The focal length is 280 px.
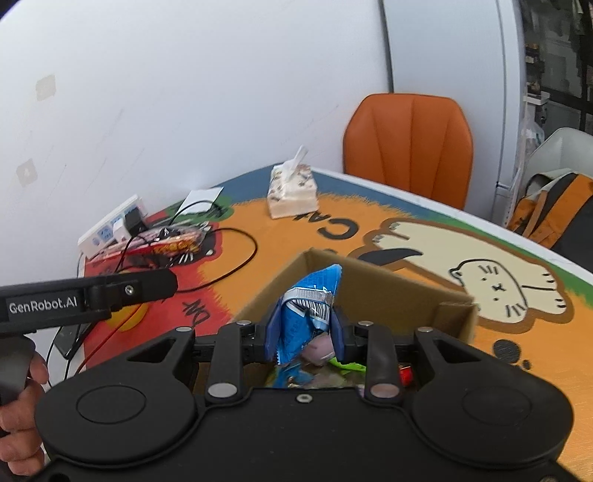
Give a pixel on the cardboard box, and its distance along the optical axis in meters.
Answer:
[378, 293], 0.221 meters

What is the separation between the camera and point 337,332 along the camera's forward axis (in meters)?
0.107

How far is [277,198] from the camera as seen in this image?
48.8 centimetres

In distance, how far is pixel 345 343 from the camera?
0.095 meters

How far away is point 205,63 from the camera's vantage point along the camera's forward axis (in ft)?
1.891

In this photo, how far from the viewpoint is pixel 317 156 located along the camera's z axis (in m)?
0.927

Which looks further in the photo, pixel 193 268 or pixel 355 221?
pixel 355 221

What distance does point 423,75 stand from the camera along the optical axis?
84.7cm

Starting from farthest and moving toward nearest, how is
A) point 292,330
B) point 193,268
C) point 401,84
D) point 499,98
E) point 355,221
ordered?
point 401,84
point 499,98
point 355,221
point 193,268
point 292,330

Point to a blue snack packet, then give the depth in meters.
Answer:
(308, 308), 0.133 meters

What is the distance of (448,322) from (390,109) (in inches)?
36.79

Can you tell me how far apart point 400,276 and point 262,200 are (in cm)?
43.6

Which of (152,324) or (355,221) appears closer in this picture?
(152,324)

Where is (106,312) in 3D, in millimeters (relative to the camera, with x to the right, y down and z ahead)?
(-94, 32, 105)

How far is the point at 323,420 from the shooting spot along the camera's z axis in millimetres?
49

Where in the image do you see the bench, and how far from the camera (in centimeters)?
[482,334], 24.9 centimeters

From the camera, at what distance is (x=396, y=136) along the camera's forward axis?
927 millimetres

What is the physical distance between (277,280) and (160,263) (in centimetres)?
31.0

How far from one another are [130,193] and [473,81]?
113.6 cm

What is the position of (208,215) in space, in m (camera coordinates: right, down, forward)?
(-0.205, -0.063, 0.572)
